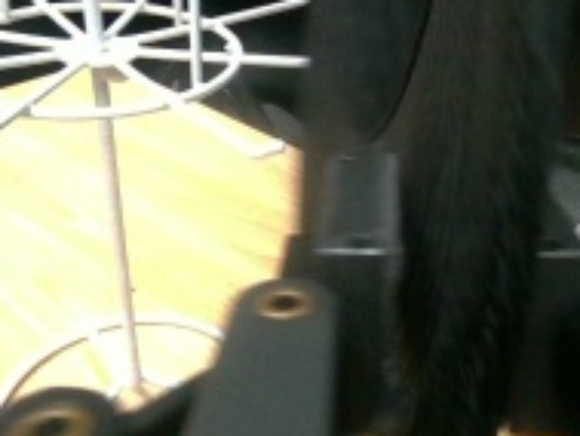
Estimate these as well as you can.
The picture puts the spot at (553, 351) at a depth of 0.078 meters.
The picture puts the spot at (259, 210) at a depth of 0.519 meters.
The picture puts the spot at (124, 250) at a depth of 0.294 meters.
